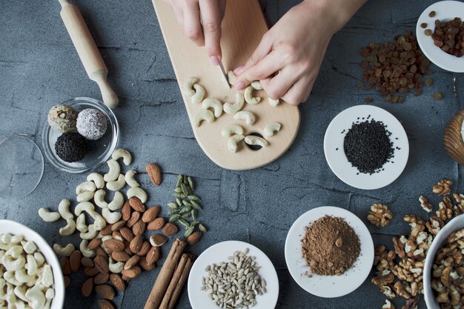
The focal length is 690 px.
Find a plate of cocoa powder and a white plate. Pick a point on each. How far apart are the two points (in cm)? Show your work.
Plate of cocoa powder: pixel (329, 251), depth ≈ 75.5 cm
White plate: pixel (328, 281), depth ≈ 76.2 cm
Offset across the image ≈ 3.4 cm
Depth offset = 76.2 - 75.5 = 0.7 cm
Total distance = √(offset across the image² + depth offset²) = √(3.4² + 0.7²) = 3.5 cm
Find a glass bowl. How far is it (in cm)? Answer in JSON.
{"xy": [93, 147], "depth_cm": 80.3}
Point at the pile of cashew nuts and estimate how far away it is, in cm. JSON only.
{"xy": [95, 204], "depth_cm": 79.8}
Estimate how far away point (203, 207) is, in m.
0.795
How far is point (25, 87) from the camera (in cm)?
81.7
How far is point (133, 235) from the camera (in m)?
0.789
